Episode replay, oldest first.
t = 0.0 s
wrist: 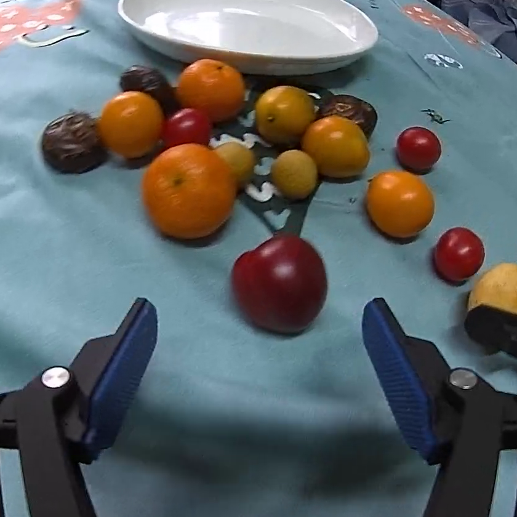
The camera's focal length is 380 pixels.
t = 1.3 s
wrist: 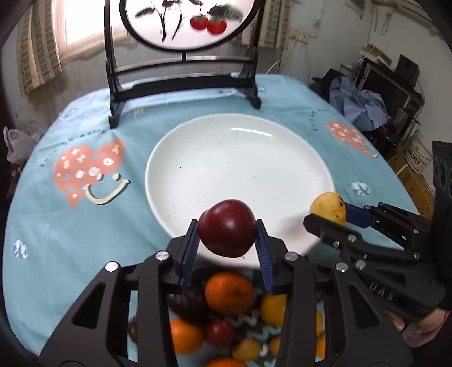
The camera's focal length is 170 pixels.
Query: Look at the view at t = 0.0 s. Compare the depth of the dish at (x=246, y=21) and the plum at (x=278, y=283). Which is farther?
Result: The dish
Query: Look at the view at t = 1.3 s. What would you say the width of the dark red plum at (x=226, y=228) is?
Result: Approximately 3.7 centimeters
